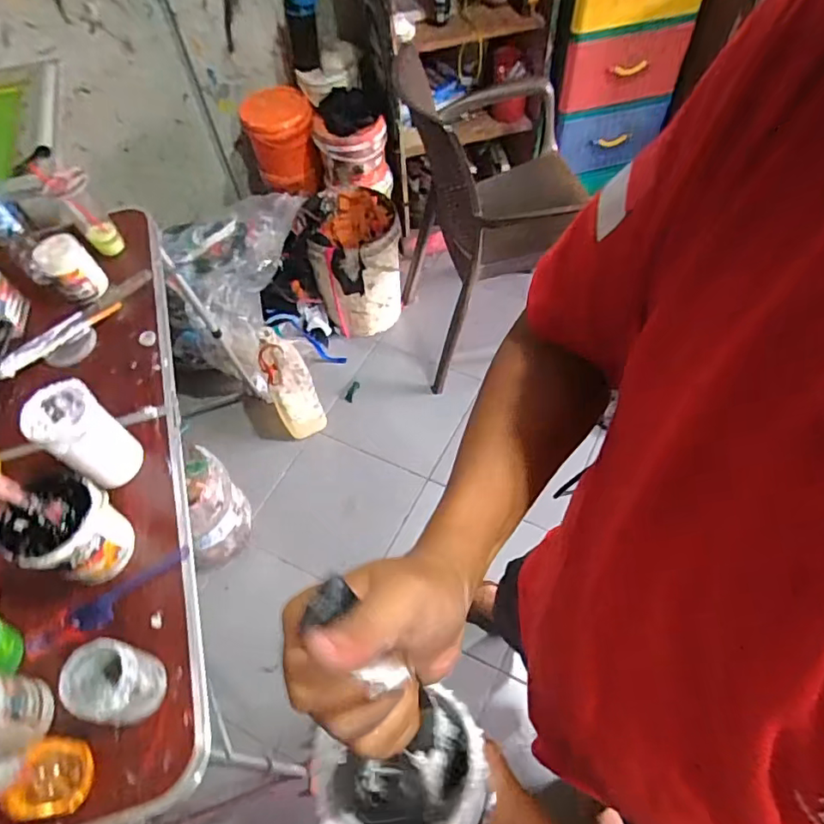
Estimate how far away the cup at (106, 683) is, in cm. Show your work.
Edge pixels: (57, 683), (167, 683)
Physical span ≈ 13.7 cm
Span in pixels = 167 - 57 = 110 px
Focal length ≈ 550 px
Depth = focal length × physical span / span in pixels = 550 × 13.7 / 110 = 68.5 cm
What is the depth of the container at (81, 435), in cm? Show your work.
Edge pixels: (36, 392), (129, 483)
Physical span ≈ 19.6 cm
Span in pixels = √((129 - 36)² + (483 - 392)²) = 130 px
Depth = focal length × physical span / span in pixels = 550 × 19.6 / 130 = 82.9 cm
